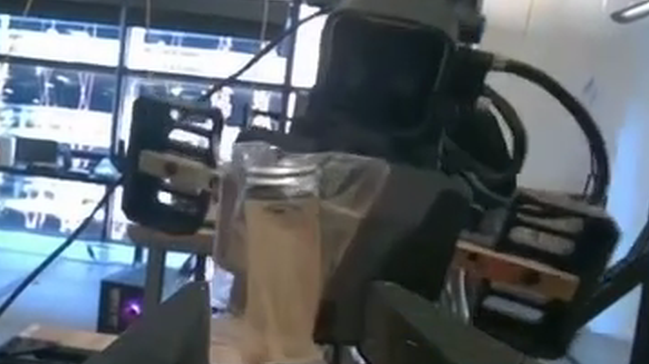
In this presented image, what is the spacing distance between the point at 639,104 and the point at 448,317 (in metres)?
4.651

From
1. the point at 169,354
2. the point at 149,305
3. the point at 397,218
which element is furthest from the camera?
the point at 149,305

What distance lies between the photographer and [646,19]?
4.239 meters

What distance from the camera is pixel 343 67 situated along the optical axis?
9.13 inches

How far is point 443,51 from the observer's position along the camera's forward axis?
22.3 centimetres

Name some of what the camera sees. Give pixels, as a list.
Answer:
- sachet (285, 249)

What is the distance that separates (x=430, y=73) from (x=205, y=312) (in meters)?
0.161

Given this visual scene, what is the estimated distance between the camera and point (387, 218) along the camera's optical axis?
0.189 m

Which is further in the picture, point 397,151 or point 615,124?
point 615,124

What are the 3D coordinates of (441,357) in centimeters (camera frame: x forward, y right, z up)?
(7.8, 1.5, -2.3)

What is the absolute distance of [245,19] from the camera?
4392 millimetres

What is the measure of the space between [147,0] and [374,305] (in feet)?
15.258

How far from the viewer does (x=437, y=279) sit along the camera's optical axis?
0.658 ft

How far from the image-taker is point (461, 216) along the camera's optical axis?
0.201 meters

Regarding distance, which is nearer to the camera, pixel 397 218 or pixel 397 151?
pixel 397 218

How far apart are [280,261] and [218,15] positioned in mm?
4464

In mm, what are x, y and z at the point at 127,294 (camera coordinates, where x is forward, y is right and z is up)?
(2362, -824, -471)

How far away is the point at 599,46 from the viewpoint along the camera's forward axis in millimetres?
4264
